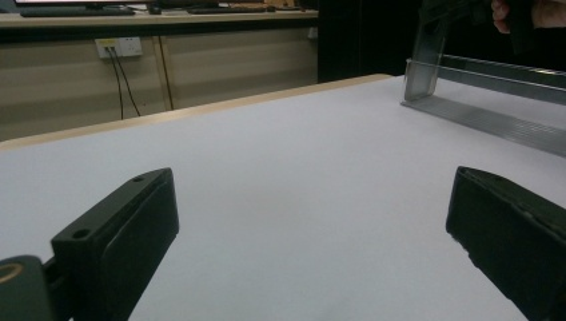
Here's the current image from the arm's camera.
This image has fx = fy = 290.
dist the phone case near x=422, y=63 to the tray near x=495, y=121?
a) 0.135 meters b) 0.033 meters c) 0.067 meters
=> a) 0.135 meters
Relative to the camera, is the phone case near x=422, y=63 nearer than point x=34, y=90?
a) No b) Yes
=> b) Yes
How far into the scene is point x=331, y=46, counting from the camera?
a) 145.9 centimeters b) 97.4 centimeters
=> a) 145.9 centimeters
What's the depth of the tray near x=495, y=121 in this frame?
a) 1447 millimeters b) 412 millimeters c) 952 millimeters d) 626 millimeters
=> b) 412 millimeters
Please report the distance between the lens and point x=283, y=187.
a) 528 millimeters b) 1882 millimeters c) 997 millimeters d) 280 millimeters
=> d) 280 millimeters
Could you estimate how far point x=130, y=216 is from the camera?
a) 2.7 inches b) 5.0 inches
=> a) 2.7 inches
